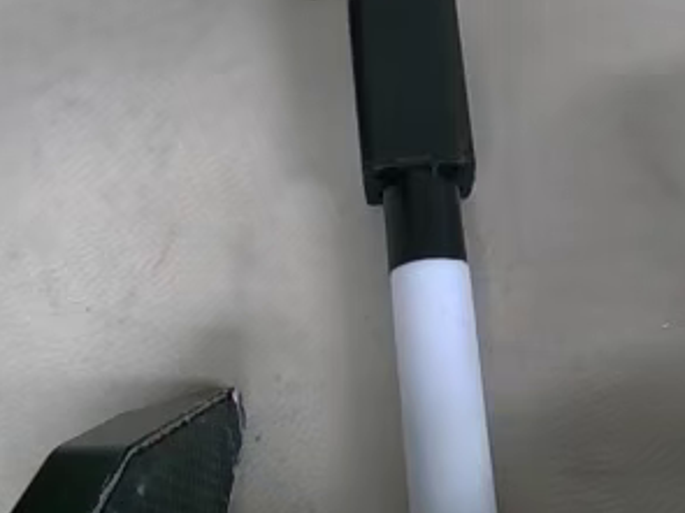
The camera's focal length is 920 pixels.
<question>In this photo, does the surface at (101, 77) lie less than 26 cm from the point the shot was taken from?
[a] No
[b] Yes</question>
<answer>b</answer>
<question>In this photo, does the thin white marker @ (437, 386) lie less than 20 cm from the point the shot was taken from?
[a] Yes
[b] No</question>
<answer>a</answer>
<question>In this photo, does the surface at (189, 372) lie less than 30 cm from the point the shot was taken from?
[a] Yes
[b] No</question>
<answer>a</answer>
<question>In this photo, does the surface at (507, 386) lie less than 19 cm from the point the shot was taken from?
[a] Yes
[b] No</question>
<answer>a</answer>
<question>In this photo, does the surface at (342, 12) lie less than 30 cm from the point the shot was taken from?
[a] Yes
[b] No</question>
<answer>a</answer>
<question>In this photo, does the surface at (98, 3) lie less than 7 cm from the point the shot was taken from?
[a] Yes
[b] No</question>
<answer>b</answer>
